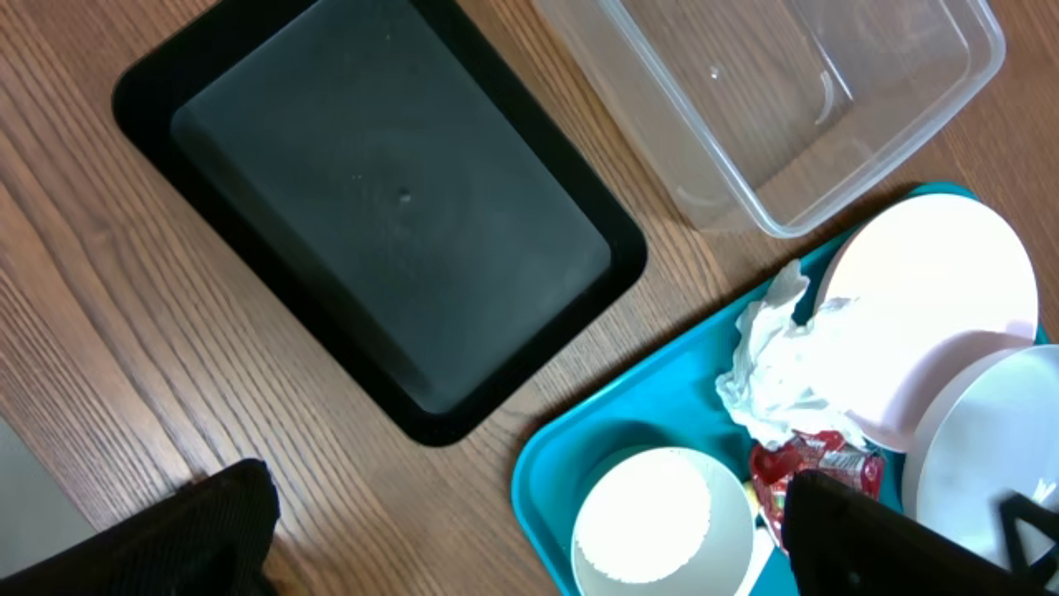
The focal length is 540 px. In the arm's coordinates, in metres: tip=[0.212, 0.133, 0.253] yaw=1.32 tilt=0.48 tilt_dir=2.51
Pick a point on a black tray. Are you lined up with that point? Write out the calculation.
Black tray: at (447, 257)
Going straight down, the gripper lands at: (455, 344)
Error right in the picture ≈ -0.006 m
Error up in the picture ≈ 0.056 m
Picture right, in the arm's axes = (cos(yaw), sin(yaw)) = (cos(1.32), sin(1.32)) = (0.248, 0.969)
Picture up, in the arm's axes = (-sin(yaw), cos(yaw)) = (-0.969, 0.248)
Move = error right * picture right + error up * picture up = -0.006 * (0.248, 0.969) + 0.056 * (-0.969, 0.248) = (-0.056, 0.008) m
New position = tip + move = (0.212, 0.133) + (-0.056, 0.008) = (0.156, 0.141) m
Distance to move = sqrt((-0.056)^2 + 0.008^2) = 0.057 m
Lined up (within 0.02 m)? 0.057 >= 0.02, so no
